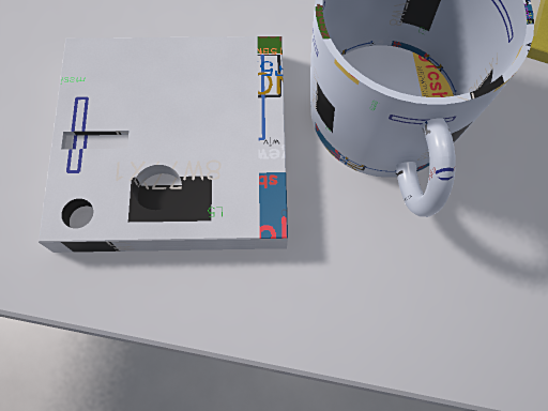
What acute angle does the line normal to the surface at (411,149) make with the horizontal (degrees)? 3 degrees
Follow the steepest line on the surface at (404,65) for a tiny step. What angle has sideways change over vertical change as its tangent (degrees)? 90 degrees
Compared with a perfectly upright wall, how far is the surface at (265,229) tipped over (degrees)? 90 degrees
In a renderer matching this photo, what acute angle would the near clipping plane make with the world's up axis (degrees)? 70 degrees
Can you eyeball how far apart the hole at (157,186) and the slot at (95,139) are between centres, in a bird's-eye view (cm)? 4 centimeters
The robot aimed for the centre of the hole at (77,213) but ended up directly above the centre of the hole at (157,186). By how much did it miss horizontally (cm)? 4 centimeters
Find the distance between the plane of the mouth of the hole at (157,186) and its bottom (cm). 1 centimeter
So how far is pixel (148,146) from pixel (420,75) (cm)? 16 centimeters
